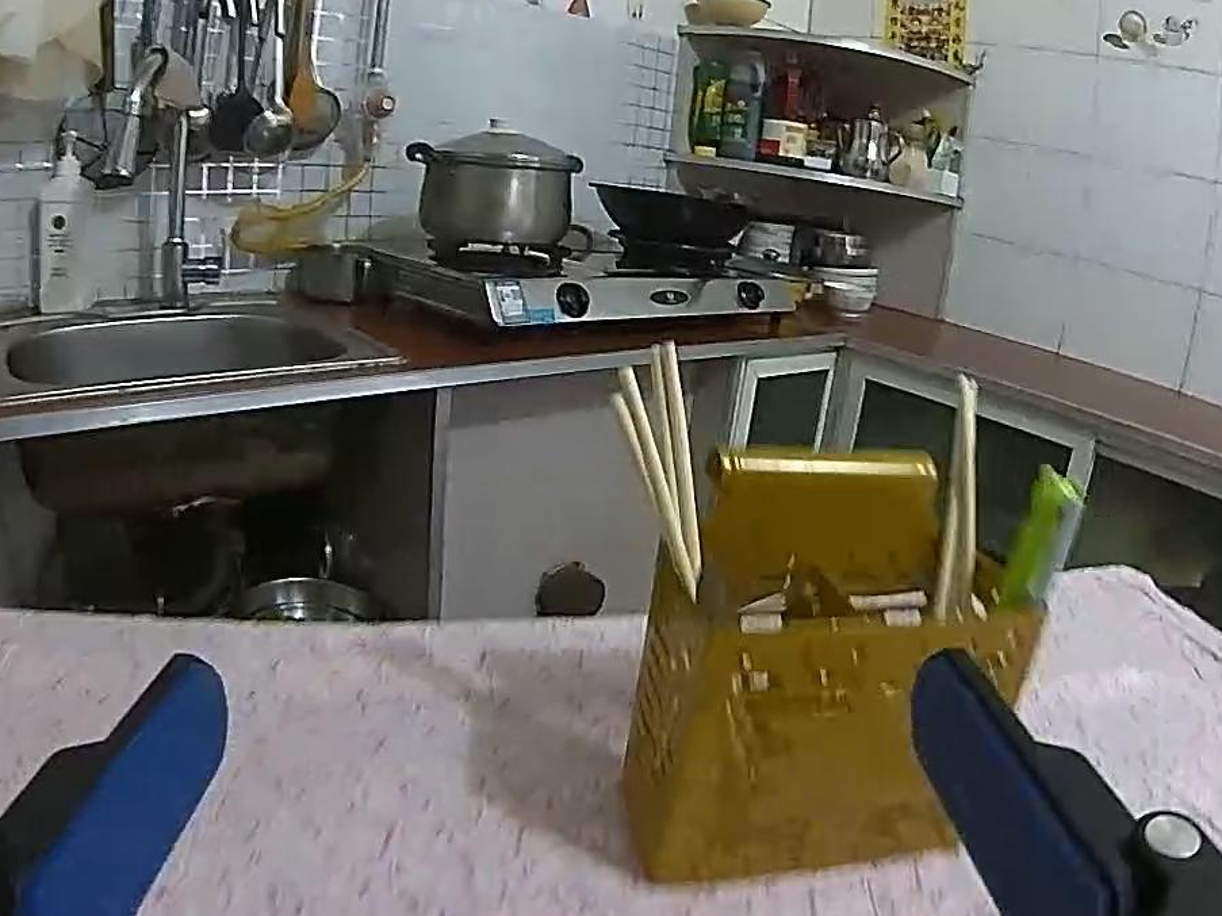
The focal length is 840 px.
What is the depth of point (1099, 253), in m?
1.63
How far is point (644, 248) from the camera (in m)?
1.55
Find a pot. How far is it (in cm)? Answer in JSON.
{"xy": [500, 186], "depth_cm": 123.2}
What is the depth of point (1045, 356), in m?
1.69
